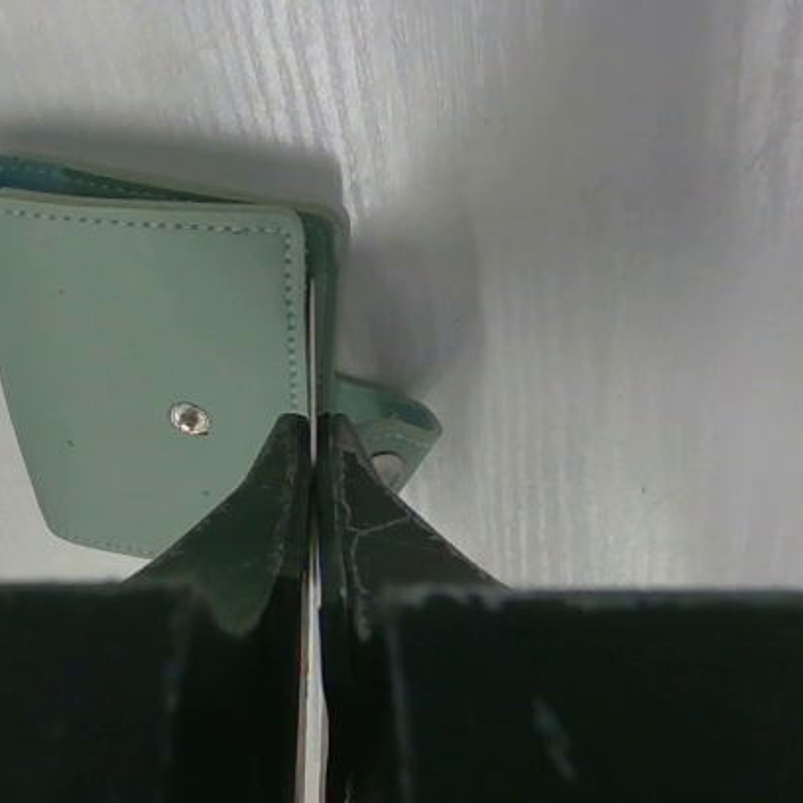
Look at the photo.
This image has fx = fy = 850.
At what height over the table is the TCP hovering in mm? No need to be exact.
I'd estimate 35 mm.

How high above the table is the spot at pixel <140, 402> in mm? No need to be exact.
Its height is 17 mm.

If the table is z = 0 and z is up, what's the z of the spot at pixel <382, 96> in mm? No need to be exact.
Its height is 0 mm.

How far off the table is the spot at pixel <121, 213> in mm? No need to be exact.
It's 16 mm up.

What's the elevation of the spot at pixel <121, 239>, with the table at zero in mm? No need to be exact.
Its height is 17 mm.

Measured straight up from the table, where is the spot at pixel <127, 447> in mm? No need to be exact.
It's 18 mm up.

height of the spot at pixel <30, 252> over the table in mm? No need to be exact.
Its height is 19 mm.

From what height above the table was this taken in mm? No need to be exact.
It's 138 mm up.

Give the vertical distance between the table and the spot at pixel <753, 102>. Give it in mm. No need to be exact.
Its height is 0 mm.

